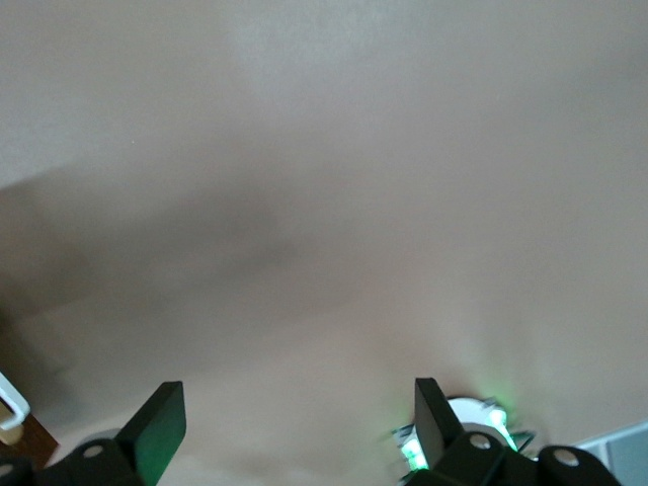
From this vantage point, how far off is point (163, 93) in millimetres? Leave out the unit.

455

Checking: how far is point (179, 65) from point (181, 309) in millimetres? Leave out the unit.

326

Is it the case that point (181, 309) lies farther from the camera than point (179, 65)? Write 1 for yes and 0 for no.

1

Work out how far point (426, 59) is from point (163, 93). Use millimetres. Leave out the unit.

314

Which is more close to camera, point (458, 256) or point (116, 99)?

point (116, 99)

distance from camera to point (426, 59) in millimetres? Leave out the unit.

466

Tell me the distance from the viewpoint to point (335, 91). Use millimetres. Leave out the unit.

471

